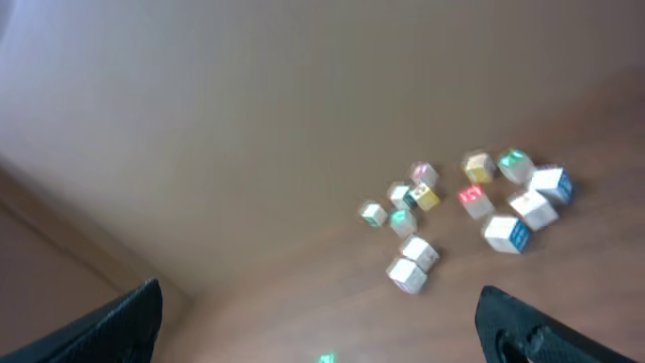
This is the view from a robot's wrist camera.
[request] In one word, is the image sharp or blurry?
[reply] Blurry
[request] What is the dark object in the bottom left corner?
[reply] It is one of the gripper's black fingers.
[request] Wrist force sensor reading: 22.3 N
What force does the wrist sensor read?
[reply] The wrist force sensor reads 22.3 N.
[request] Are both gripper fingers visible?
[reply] Yes, both are visible.
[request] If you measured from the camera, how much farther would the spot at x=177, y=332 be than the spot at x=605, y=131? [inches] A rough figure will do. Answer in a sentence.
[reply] Behind the spot at x=605, y=131, at a greater camera distance, sits the spot at x=177, y=332, by 20 inches.
